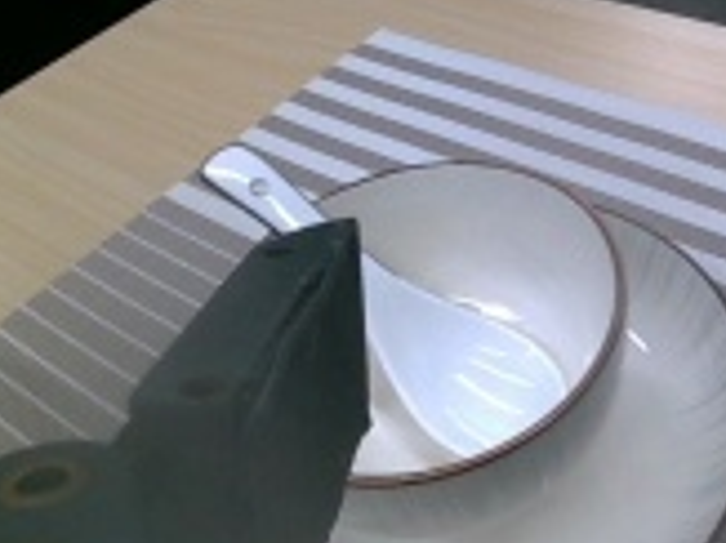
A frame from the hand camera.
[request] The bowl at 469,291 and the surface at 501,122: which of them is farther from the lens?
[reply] the surface at 501,122
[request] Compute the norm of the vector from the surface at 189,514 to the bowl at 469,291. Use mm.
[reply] 238 mm
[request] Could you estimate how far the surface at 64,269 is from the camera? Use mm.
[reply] 444 mm
